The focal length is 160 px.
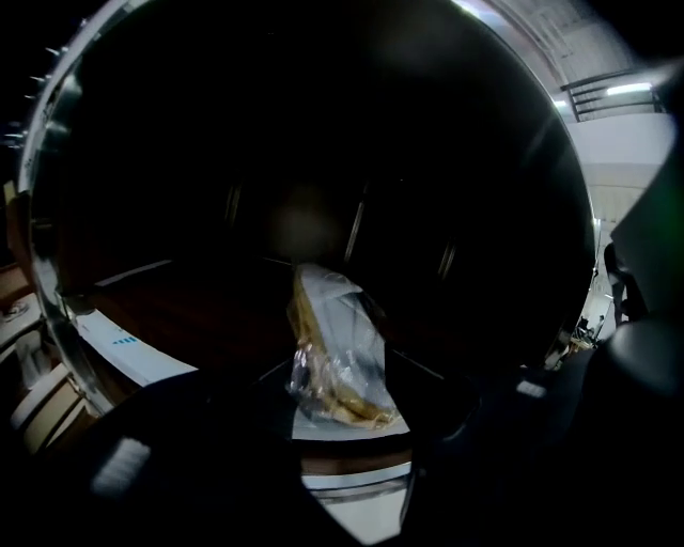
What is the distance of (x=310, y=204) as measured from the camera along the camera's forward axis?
0.424 meters

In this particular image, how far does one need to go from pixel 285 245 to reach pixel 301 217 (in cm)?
9.0

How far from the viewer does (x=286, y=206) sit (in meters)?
0.415

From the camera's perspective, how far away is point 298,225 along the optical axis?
43.2 centimetres

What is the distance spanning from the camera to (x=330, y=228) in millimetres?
445

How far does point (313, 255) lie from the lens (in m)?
0.454

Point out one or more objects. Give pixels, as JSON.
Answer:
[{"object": "slipper", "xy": [338, 353]}]

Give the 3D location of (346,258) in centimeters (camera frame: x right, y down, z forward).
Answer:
(1.2, -3.6, 46.9)

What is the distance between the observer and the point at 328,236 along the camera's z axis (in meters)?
0.450

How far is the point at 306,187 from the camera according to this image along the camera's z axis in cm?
41.2

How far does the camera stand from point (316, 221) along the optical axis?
17.17 inches

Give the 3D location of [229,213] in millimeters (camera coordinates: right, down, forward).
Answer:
(-322, -162, 390)
